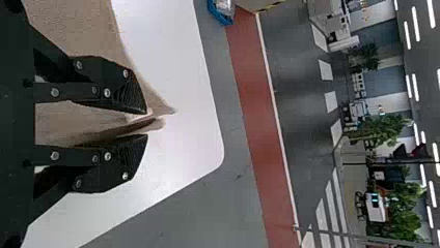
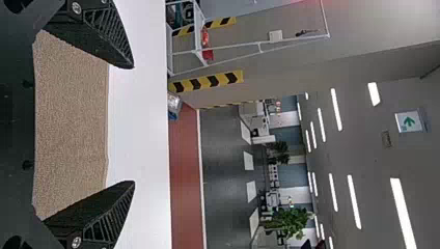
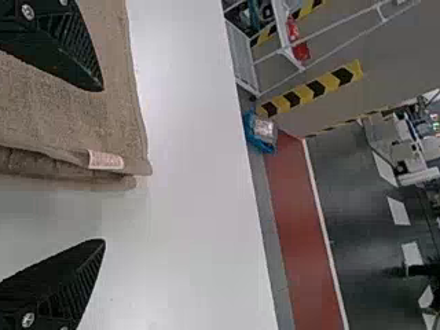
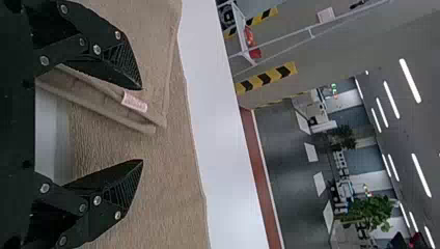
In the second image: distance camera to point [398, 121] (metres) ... 2.6
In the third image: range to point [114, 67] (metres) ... 0.3
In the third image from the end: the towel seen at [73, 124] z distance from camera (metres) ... 0.3
